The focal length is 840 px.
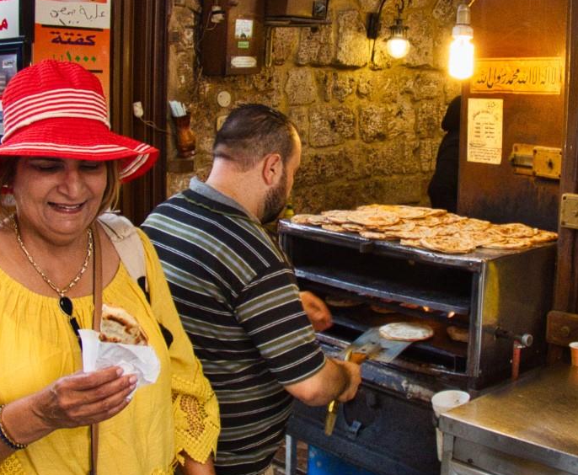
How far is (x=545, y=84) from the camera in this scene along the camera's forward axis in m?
3.58

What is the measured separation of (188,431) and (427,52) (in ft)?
16.7

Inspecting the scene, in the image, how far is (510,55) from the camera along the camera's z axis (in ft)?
12.1

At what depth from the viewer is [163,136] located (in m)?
5.70

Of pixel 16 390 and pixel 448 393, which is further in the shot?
pixel 448 393

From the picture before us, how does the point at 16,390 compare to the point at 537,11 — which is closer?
the point at 16,390

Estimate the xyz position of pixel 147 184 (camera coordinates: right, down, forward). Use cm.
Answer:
(-94, -37, 571)

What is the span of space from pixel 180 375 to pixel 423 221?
66.5 inches

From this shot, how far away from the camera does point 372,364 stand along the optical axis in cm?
351

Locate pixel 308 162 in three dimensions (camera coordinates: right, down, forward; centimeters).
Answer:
(16, -57, 632)

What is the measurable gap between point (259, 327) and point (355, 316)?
127 centimetres

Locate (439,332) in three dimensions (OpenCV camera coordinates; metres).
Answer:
(0.65, 0.40, 3.59)

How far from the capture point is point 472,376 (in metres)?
3.19

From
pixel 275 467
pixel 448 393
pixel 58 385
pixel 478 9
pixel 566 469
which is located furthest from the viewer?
pixel 275 467

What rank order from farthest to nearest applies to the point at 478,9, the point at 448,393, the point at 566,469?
the point at 478,9
the point at 448,393
the point at 566,469

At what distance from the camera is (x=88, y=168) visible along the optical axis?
2127 mm

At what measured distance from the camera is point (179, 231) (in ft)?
9.18

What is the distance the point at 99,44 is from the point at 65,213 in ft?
12.4

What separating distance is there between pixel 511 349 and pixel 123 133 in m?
3.26

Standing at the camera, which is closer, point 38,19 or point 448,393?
point 448,393

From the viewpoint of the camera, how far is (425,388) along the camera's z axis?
3314mm

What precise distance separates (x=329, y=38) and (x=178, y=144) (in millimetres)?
1535

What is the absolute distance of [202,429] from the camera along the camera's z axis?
245 centimetres
